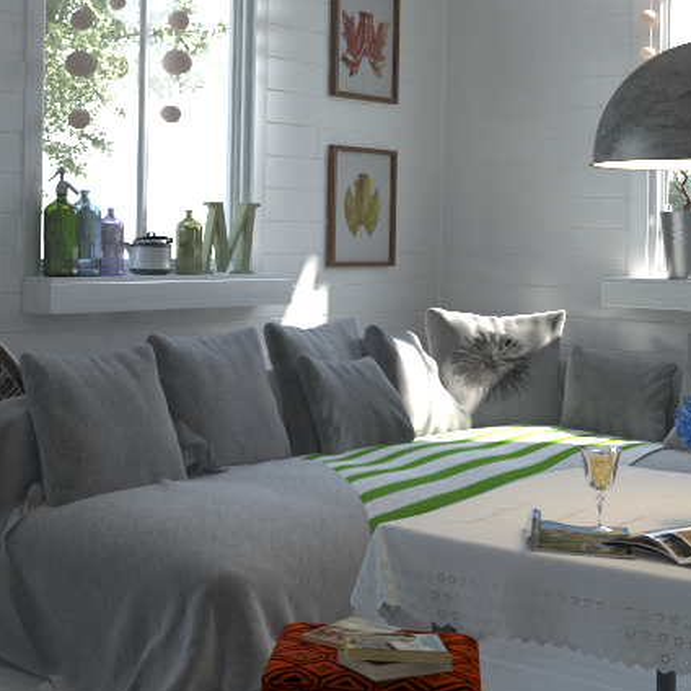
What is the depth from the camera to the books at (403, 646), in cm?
282.4
